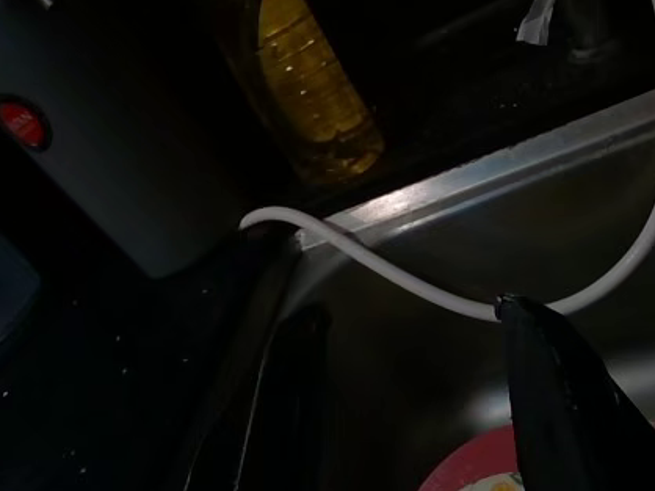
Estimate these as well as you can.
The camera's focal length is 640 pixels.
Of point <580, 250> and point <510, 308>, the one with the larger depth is point <580, 250>.
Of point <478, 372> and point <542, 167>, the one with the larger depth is point <478, 372>.
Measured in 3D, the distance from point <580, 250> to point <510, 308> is 32.0 cm.
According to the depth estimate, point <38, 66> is 41.0 cm from the camera.
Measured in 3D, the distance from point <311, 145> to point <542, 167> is 17.2 cm.
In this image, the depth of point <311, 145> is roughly 47.0 cm.
